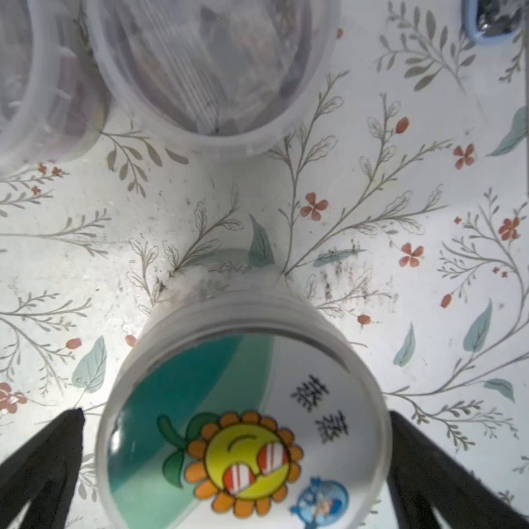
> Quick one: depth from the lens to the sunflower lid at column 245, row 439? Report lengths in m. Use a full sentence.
The camera sees the sunflower lid at column 245, row 439 at a depth of 0.077 m.
